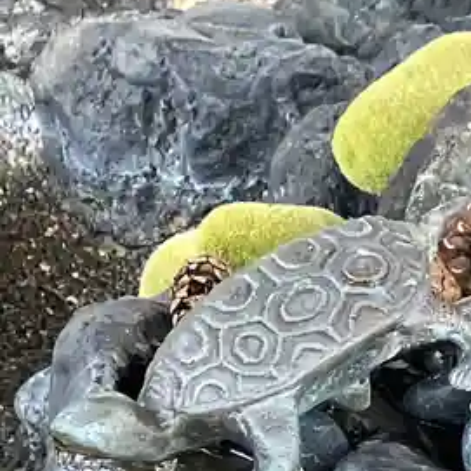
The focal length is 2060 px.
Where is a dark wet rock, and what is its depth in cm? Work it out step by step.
Pixel: (174, 113)
Edge pixels: (46, 145), (365, 72)
Apparent size = √((365 − 46)² + (145 − 72)²) = 327 px
Real size ≈ 28.5 cm
Depth = focal length × real size / apparent size = 2060 × 28.5 / 327 = 179.5 cm
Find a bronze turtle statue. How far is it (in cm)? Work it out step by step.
Pixel: (284, 353)
Edge pixels: (65, 447), (430, 284)
Apparent size = √((430 − 65)² + (447 − 284)²) = 400 px
Real size ≈ 22.5 cm
Depth = focal length × real size / apparent size = 2060 × 22.5 / 400 = 115.9 cm
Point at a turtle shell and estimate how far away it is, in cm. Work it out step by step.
Pixel: (287, 318)
Edge pixels: (141, 398), (419, 245)
Apparent size = √((419 − 141)² + (398 − 245)²) = 317 px
Real size ≈ 17.9 cm
Depth = focal length × real size / apparent size = 2060 × 17.9 / 317 = 116.3 cm
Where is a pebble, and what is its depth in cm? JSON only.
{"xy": [459, 402], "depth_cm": 123.1}
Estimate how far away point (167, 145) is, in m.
1.800
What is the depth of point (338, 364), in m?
1.160
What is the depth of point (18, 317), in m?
1.692
